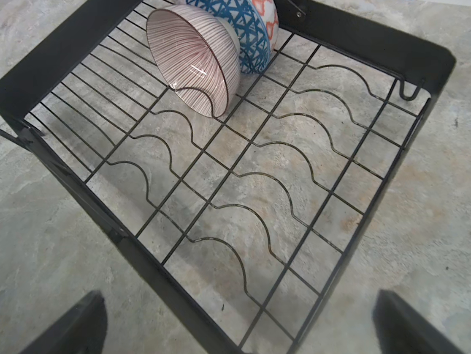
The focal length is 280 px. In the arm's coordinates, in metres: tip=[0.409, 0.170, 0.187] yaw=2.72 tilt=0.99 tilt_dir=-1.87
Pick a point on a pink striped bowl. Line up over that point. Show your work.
Pink striped bowl: pixel (191, 62)
Spot straight below the gripper: (273, 312)
Offset right in the picture ≈ -0.078 m
Offset up in the picture ≈ 0.238 m
Picture right, in the arm's axes = (cos(yaw), sin(yaw)) = (cos(2.72), sin(2.72)) = (-0.912, 0.409)
Picture up, in the arm's axes = (-sin(yaw), cos(yaw)) = (-0.409, -0.912)
Move = offset right · picture right + offset up · picture up = -0.078 · (-0.912, 0.409) + 0.238 · (-0.409, -0.912) = (-0.026, -0.249) m
New position = tip + move = (0.409, 0.170) + (-0.026, -0.249) = (0.383, -0.079) m
Distance to move = √((-0.026)² + (-0.249)²) = 0.250 m
Lined up to begin with (within 0.02 m)? 0.250 ≥ 0.02, so no
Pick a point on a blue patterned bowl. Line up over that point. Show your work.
Blue patterned bowl: pixel (230, 9)
Spot straight below the gripper: (273, 312)
Offset right in the picture ≈ -0.019 m
Offset up in the picture ≈ 0.231 m
Picture right, in the arm's axes = (cos(yaw), sin(yaw)) = (cos(2.72), sin(2.72)) = (-0.912, 0.409)
Picture up, in the arm's axes = (-sin(yaw), cos(yaw)) = (-0.409, -0.912)
Move = offset right · picture right + offset up · picture up = -0.019 · (-0.912, 0.409) + 0.231 · (-0.409, -0.912) = (-0.077, -0.218) m
New position = tip + move = (0.409, 0.170) + (-0.077, -0.218) = (0.332, -0.048) m
Distance to move = √((-0.077)² + (-0.218)²) = 0.231 m
Lined up to begin with (within 0.02 m)? 0.231 ≥ 0.02, so no
